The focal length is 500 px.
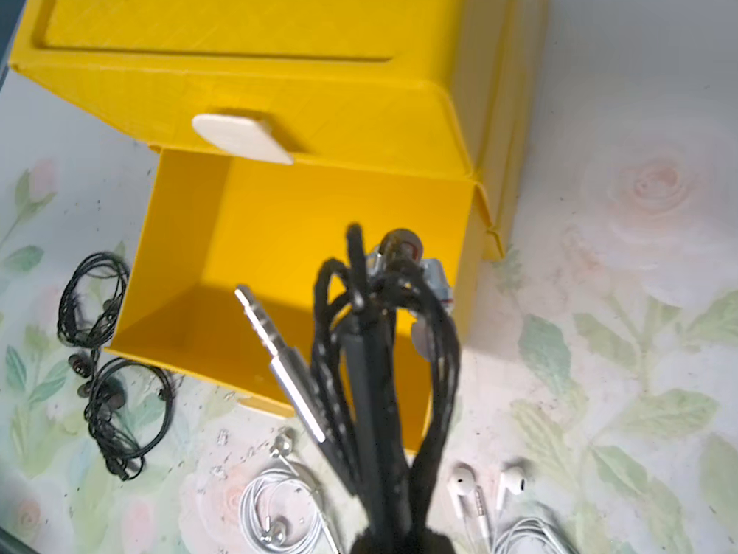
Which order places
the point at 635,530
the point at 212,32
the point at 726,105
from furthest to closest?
the point at 726,105, the point at 635,530, the point at 212,32

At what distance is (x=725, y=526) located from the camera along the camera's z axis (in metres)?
0.285

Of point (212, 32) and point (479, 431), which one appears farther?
point (479, 431)

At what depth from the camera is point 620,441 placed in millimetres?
310

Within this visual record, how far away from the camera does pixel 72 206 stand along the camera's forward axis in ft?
1.662

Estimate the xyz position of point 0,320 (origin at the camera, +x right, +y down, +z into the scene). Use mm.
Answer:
(-366, 40, 511)

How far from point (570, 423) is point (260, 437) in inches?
9.02

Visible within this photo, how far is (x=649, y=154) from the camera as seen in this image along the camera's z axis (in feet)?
1.095

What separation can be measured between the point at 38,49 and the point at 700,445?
39.3 cm

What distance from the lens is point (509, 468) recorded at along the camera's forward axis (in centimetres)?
32.7

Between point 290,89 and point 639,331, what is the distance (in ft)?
0.873

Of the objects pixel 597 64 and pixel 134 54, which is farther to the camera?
pixel 597 64

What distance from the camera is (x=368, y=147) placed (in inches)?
8.09

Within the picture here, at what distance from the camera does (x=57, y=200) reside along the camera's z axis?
51.5cm

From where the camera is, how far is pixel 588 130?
35.0cm

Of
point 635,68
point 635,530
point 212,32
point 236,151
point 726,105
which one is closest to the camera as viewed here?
point 212,32

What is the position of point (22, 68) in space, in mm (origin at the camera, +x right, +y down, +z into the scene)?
(-143, -81, 211)

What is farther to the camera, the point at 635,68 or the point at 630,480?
the point at 635,68

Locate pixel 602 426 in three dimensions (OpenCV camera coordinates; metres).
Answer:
(0.151, 0.089, 0.315)

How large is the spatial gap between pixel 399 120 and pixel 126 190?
1.300ft

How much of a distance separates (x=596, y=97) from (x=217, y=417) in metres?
0.371

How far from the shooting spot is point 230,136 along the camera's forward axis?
0.208 metres

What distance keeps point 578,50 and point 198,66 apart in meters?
0.298
